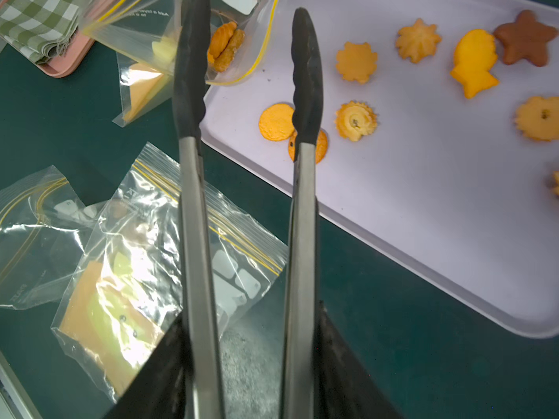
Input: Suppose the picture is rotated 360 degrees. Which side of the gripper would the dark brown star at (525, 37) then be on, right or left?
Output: right
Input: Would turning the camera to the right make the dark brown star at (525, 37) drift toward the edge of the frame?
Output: no
